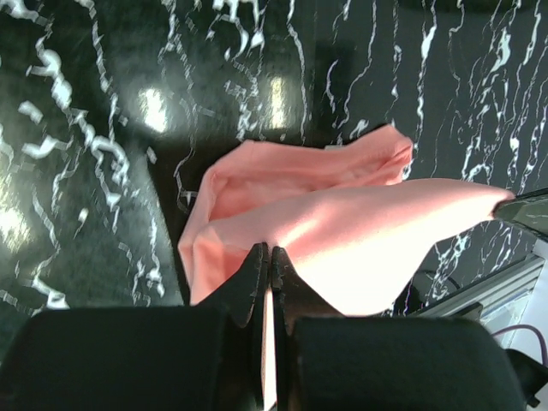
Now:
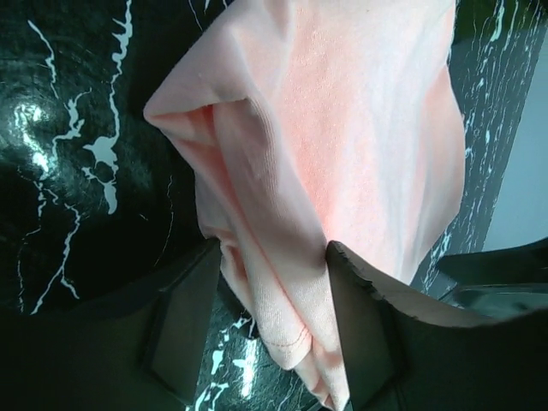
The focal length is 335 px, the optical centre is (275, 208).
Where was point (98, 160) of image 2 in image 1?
[152, 278]
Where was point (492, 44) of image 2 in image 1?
[497, 71]
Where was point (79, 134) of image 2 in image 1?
[143, 272]
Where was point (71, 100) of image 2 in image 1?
[138, 262]
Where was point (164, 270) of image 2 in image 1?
on the gripper
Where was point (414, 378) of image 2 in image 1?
on the gripper
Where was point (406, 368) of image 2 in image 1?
on the gripper
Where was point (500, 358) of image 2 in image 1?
on the gripper
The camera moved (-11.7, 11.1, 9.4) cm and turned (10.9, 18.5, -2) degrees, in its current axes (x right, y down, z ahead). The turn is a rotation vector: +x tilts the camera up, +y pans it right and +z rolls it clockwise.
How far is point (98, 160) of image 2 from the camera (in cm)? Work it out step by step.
In image 1: (152, 278)
Lens distortion: small
Corrected for the turn = (152, 278) rotated by (-10.9, -18.5, 2) degrees = (-13, 364)
Disparity in y = 364 - 160 = 204 px
Pixels from centre = 364 - 208 = 156 px
Depth = (focal length × move down - pixels from centre × move ahead) / disparity = (335 × 11.1 - 156 × 9.4) / 204 = (3718.5 - 1466.4) / 204 = 2252.1 / 204 = 11.0 cm
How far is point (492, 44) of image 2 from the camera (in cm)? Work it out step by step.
In image 1: (497, 71)
Lens distortion: small
Corrected for the turn = (497, 71) rotated by (-10.9, -18.5, 2) degrees = (361, 159)
Disparity in x = 361 - 492 = -131 px
Pixels from centre = 361 - 275 = 86 px
Depth = (focal length × move right - pixels from centre × move ahead) / disparity = (335 × (-11.7) - 86 × 9.4) / (-131) = (-3919.5 - 808.4) / (-131) = -4727.9 / (-131) = 36.1 cm
